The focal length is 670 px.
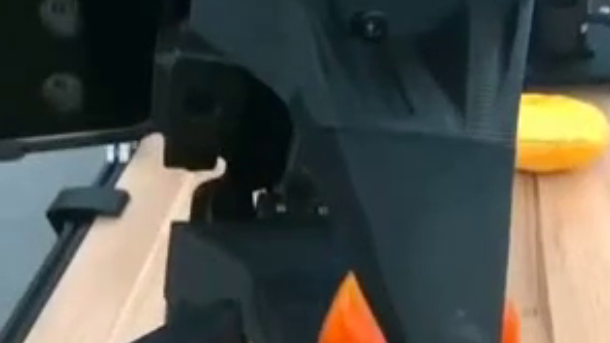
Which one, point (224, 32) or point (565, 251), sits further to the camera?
point (565, 251)

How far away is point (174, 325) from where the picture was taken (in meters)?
0.094

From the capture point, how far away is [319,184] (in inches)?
3.64

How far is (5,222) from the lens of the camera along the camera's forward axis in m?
1.901

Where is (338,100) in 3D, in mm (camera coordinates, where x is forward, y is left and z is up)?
(92, -5, 10)

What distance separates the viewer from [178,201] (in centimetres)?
53.4

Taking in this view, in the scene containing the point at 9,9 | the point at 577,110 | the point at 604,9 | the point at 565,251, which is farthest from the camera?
the point at 604,9

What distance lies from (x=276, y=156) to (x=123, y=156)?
45.7cm

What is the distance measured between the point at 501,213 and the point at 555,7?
0.512 meters

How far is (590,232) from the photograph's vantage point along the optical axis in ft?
1.434

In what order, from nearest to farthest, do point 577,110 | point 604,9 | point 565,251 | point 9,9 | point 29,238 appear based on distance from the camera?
point 9,9
point 565,251
point 577,110
point 604,9
point 29,238

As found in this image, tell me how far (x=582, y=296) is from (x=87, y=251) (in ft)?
1.135

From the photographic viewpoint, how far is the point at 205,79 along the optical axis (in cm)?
14.7

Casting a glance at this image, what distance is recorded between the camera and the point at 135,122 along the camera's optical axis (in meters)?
0.158

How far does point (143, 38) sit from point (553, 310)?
12.81 inches

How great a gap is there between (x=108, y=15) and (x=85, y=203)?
413 millimetres

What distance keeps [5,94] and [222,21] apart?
57 millimetres

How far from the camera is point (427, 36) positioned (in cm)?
10.7

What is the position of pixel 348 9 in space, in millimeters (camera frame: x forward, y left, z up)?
(107, -7, 25)

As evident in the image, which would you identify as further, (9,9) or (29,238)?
(29,238)

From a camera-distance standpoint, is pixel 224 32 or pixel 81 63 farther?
pixel 81 63

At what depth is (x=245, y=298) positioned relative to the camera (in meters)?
0.131

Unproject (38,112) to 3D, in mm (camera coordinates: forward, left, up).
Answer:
(149, 55, 12)
